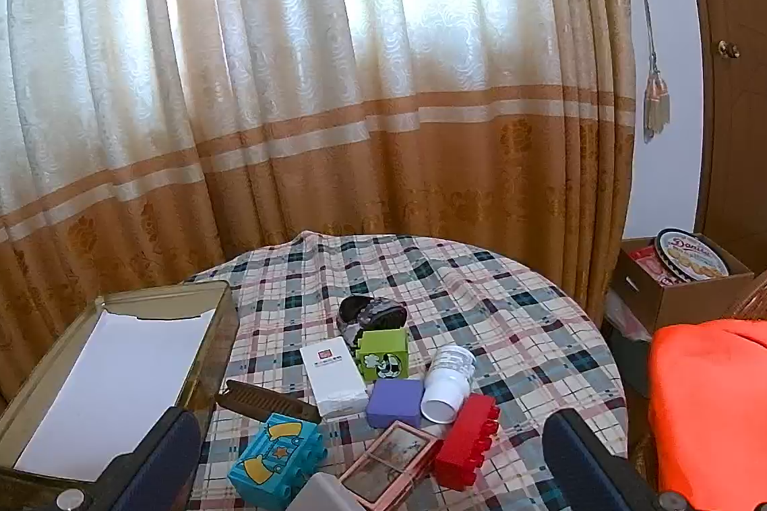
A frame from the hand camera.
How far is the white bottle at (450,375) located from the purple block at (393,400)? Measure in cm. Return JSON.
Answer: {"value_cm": 4.6}
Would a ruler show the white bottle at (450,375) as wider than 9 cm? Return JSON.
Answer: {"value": false}
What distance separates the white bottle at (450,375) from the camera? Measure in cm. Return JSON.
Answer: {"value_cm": 29.7}
